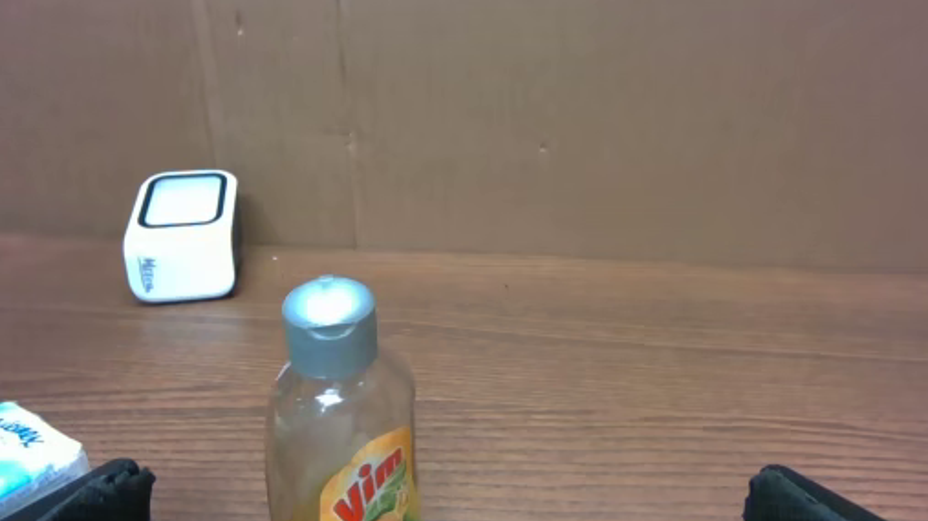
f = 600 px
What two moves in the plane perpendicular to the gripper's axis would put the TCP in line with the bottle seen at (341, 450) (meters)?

left 0.043 meters / down 0.069 meters

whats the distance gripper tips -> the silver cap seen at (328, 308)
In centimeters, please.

11.2 centimeters

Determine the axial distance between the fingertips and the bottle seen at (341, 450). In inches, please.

3.5 inches

